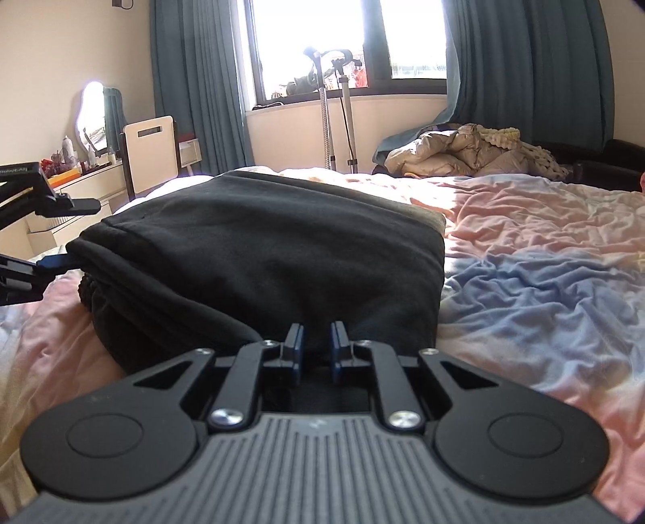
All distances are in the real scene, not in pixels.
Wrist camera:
dist pixel column 383, row 96 to pixel column 106, row 57? Reply in plain English.
Pixel column 106, row 57 lies at a distance from pixel column 383, row 96 of about 1.75 metres.
By what amount is pixel column 383, row 96 deeper than pixel column 194, row 314? Reply in plain English.
Along the viewing axis, pixel column 383, row 96 lies beyond pixel column 194, row 314 by 1.36 metres.
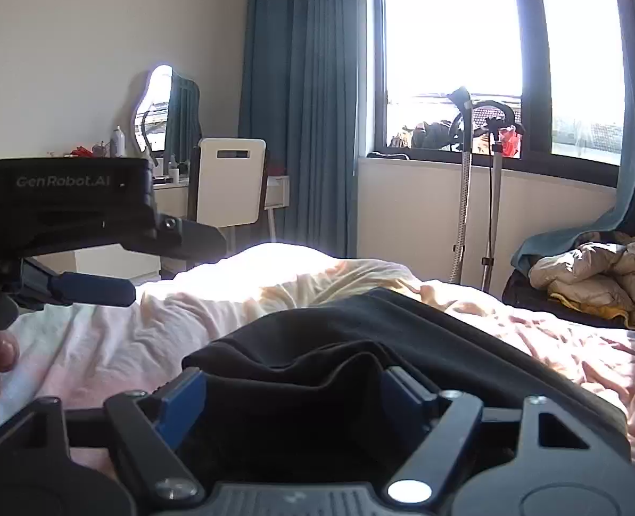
dist pixel column 389, row 175 to pixel column 613, row 191? Reply in plain English.
Pixel column 613, row 191 lies at a distance from pixel column 389, row 175 of about 1.05 metres.
By what amount is pixel column 232, row 52 deeper than pixel column 62, row 19? Reply in plain English.
Along the viewing axis, pixel column 232, row 52 lies beyond pixel column 62, row 19 by 0.82 metres.
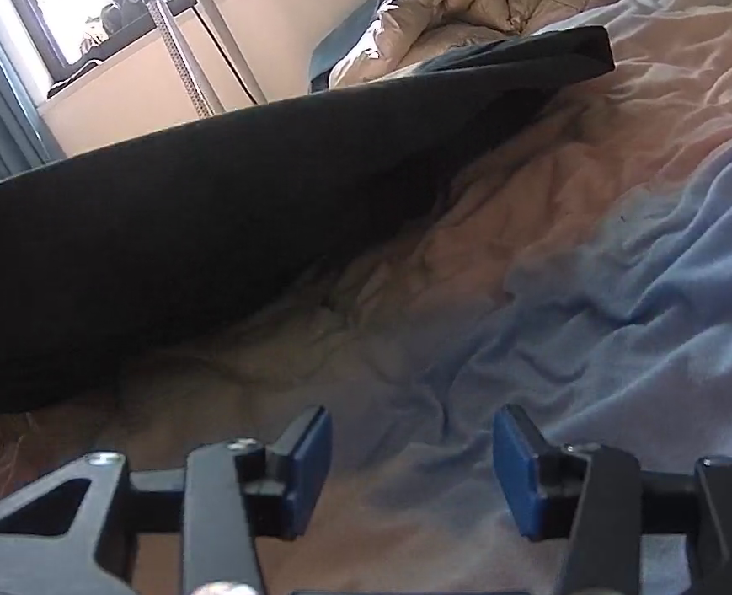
dist pixel column 285, row 24 to pixel column 597, row 334? Reply in plain English.
Pixel column 597, row 334 lies at a distance from pixel column 285, row 24 of about 1.55 metres.
